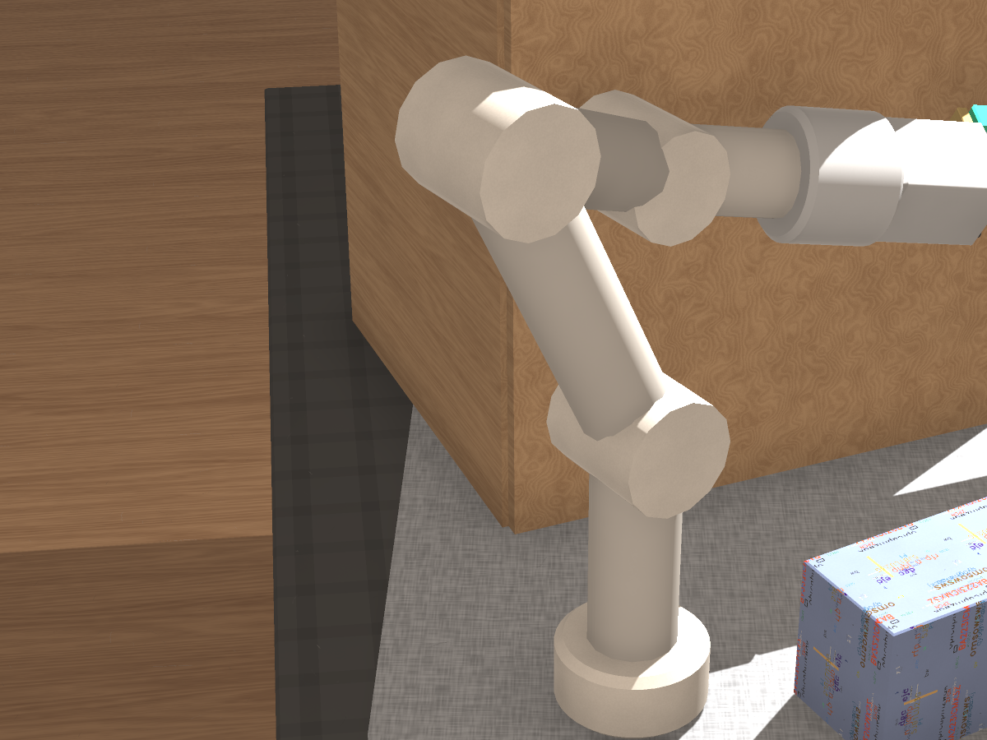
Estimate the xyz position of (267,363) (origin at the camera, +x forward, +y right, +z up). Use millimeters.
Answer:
(2766, -297, 9)

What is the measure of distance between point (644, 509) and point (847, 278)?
0.266 m

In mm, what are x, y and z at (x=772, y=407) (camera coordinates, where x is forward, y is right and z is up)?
(1116, 148, -20)

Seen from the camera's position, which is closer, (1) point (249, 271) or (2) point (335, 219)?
(2) point (335, 219)

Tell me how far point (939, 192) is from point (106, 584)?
1.532 meters

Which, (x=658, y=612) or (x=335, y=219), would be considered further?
(x=335, y=219)

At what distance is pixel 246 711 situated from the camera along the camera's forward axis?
84.23 inches

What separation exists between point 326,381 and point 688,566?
0.275 metres

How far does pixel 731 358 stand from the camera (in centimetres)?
109.0

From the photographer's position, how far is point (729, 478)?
112.8 cm

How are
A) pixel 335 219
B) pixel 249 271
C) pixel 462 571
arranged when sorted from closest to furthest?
pixel 462 571
pixel 335 219
pixel 249 271

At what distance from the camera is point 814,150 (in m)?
0.953

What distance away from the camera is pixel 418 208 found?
1125mm

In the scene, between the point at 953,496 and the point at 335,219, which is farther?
the point at 335,219

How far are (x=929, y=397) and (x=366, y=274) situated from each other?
0.335 m

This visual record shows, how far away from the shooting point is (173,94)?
357.9 centimetres

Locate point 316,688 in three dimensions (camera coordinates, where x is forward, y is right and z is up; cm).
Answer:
(98.2, -8.3, -14.9)

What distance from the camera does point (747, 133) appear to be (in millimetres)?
959

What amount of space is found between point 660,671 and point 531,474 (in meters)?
0.173

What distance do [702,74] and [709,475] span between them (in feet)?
0.703

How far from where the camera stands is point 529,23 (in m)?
0.956

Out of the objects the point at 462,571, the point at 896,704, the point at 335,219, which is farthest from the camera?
the point at 335,219

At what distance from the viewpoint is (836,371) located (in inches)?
44.13
